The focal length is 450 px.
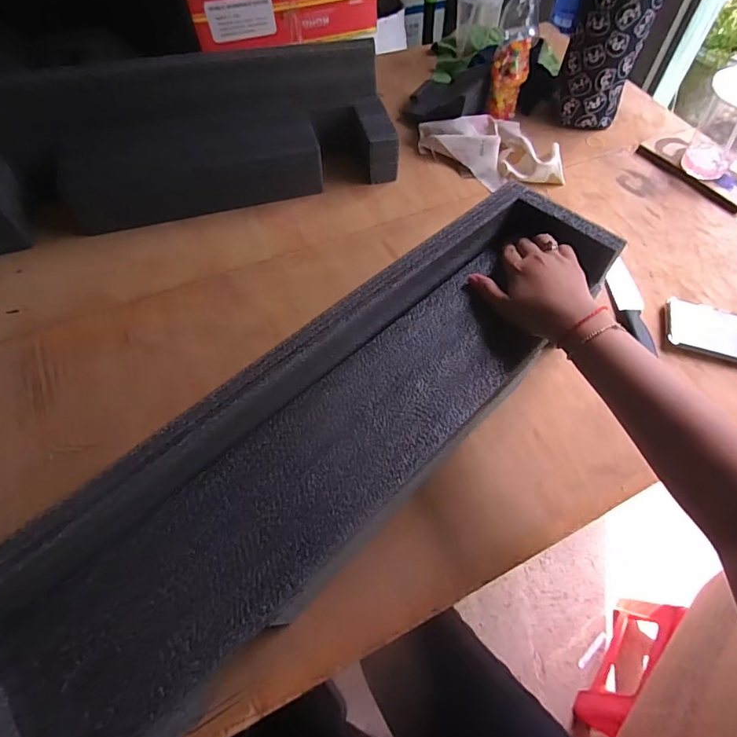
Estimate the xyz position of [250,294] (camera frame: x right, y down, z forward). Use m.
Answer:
(-0.158, -0.105, 0.621)

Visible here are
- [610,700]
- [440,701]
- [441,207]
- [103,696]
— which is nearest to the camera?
[103,696]

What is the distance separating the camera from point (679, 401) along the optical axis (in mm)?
333

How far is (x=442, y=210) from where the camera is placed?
0.68 metres

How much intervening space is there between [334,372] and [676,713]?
2.377 ft

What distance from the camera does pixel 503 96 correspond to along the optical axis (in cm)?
74.2

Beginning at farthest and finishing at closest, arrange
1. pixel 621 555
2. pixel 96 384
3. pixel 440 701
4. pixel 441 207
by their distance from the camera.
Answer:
pixel 621 555 → pixel 441 207 → pixel 96 384 → pixel 440 701

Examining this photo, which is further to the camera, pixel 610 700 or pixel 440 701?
pixel 610 700

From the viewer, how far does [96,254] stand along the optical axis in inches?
26.45

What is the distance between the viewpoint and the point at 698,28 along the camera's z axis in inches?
40.71

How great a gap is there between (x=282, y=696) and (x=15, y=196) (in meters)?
0.70

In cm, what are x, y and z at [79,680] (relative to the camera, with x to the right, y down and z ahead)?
(-18.9, 20.5, 33.5)

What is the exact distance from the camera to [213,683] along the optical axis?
0.41m

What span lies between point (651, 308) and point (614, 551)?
0.80 m

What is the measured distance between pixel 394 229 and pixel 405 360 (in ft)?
1.00

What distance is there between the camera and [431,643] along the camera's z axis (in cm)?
53.0

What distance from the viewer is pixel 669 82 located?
114.6cm

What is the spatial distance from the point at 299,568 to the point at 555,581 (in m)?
0.99

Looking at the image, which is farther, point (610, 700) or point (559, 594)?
point (559, 594)

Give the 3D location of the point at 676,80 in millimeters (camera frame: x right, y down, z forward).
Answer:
(888, -832, 1150)

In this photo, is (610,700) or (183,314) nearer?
(183,314)

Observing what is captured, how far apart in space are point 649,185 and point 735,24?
5.188 ft

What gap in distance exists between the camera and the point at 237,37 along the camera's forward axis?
109.9cm
